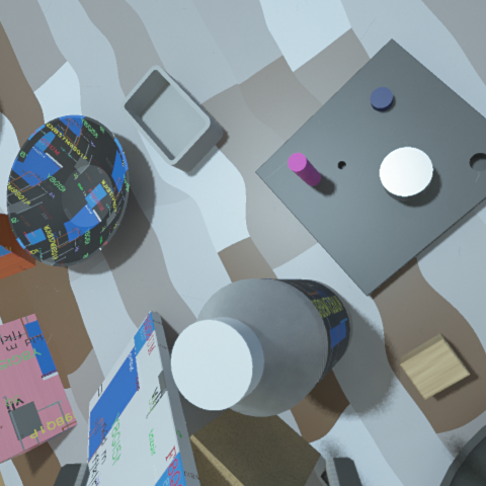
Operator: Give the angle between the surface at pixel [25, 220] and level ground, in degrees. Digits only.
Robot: 42
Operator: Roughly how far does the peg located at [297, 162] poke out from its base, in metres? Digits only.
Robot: 0.042
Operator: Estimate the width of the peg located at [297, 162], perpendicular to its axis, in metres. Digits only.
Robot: 0.010
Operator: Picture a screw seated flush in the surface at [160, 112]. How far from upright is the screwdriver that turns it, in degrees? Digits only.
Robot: 0
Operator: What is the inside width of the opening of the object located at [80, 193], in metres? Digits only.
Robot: 0.109
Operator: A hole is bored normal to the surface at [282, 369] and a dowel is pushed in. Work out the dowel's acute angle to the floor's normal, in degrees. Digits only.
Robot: 62
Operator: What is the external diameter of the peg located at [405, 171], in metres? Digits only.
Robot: 0.027
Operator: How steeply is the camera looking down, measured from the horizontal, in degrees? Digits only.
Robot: 70
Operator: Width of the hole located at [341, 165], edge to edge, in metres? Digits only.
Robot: 0.005
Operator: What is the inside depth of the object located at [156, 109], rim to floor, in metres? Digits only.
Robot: 0.020
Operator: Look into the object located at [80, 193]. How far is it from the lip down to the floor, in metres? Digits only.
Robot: 0.026
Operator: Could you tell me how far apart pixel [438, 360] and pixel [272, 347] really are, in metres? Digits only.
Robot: 0.118
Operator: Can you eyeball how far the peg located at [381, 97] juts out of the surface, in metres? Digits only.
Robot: 0.006
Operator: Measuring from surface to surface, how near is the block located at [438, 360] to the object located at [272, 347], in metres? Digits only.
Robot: 0.030
